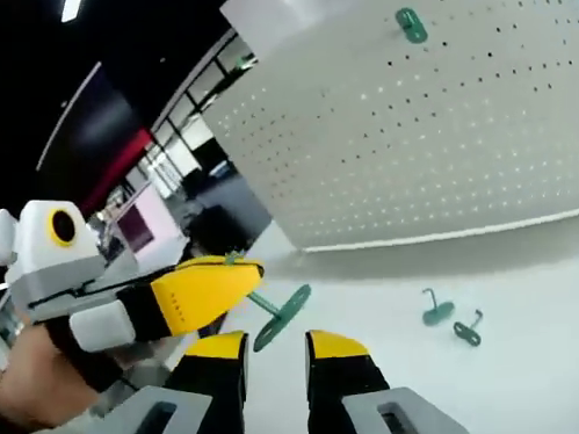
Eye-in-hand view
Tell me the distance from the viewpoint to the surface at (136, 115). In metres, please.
0.543
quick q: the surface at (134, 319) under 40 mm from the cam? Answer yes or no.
No
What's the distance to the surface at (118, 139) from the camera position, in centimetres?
56.6
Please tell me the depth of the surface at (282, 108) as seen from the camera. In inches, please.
13.7
